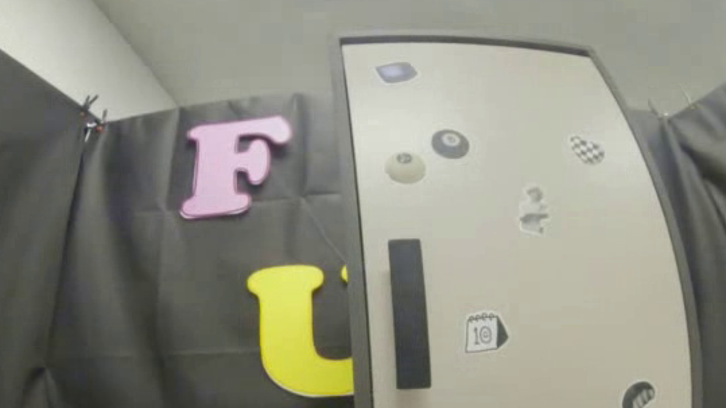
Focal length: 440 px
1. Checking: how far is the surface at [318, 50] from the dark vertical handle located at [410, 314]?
My estimate is 255.2 cm.
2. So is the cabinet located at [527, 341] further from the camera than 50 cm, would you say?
Nope
